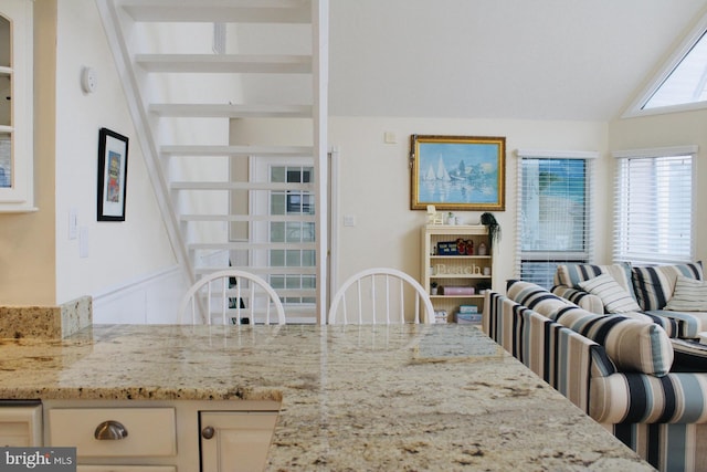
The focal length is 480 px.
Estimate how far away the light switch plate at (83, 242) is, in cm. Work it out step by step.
Endpoints: (83, 226), (83, 258)
Real size: about 11.8 cm
Size in pixels = 258 - 226 = 32 px
Depth = focal length * real size / size in pixels = 480 * 11.8 / 32 = 177.0 cm
